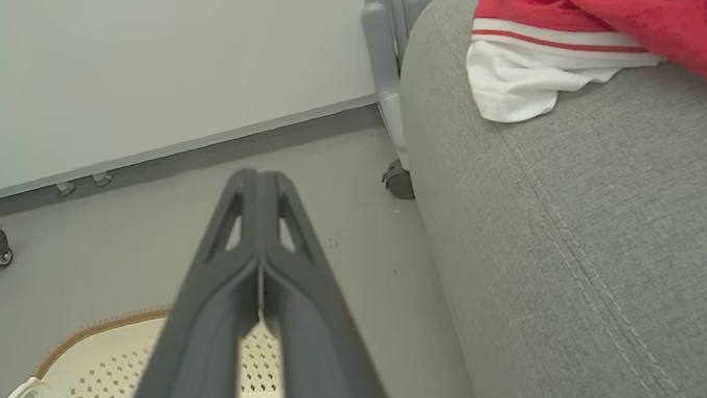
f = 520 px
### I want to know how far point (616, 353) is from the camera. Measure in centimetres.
It's roughly 25.4 centimetres from the lens.

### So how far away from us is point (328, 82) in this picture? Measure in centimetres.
85.6 centimetres or so.

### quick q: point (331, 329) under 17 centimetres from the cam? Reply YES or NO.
YES.

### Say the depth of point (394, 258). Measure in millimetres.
Around 716 millimetres.

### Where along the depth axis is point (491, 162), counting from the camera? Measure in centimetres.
Looks like 35.7 centimetres.

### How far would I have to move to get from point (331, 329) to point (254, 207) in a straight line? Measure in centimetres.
That's roughly 2.9 centimetres.

